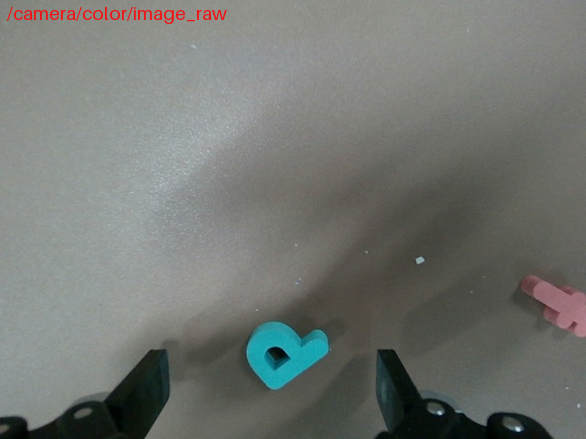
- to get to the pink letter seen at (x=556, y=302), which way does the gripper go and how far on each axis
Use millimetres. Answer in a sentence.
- You'd move 122 millimeters to the right, 30 millimeters up and 11 millimeters back.
